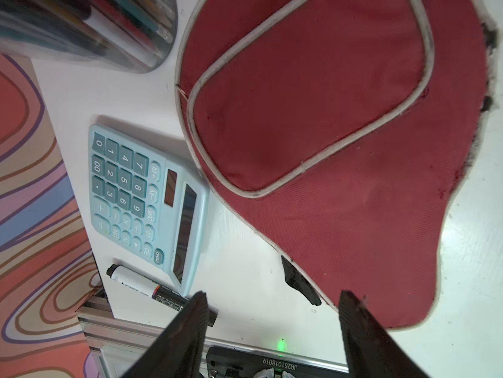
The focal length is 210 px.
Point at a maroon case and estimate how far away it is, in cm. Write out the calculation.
Pixel: (343, 130)
Edge pixels: (198, 164), (470, 164)
Size in the image = 470 - 198 = 272 px
Real size: about 21.9 cm
Depth = focal length * real size / size in the image = 210 * 21.9 / 272 = 16.9 cm
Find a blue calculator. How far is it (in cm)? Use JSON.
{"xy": [144, 203], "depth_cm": 20.6}
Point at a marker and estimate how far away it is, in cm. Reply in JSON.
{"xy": [144, 285], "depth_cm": 26.4}
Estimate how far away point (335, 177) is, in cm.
17.1
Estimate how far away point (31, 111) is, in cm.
23.1
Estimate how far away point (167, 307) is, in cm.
28.2
